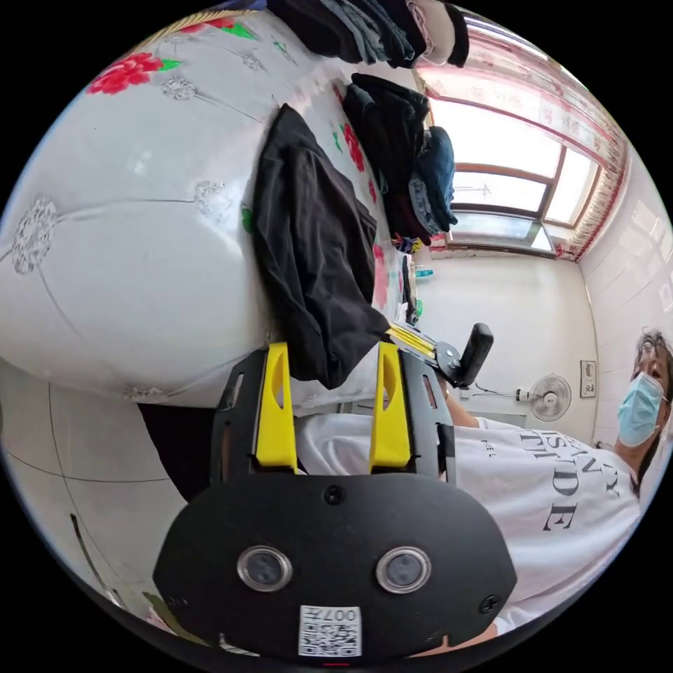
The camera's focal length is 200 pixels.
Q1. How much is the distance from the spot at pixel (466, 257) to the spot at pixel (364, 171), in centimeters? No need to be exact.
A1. Roughly 208 cm.

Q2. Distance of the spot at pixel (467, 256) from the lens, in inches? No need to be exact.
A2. About 72 in.

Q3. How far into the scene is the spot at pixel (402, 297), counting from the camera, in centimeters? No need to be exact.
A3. 103 cm.

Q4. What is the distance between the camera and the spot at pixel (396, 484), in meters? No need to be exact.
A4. I'd estimate 0.05 m.

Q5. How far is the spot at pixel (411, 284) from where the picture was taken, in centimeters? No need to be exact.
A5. Maybe 173 cm.

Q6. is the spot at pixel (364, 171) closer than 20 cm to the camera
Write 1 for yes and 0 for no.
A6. 0

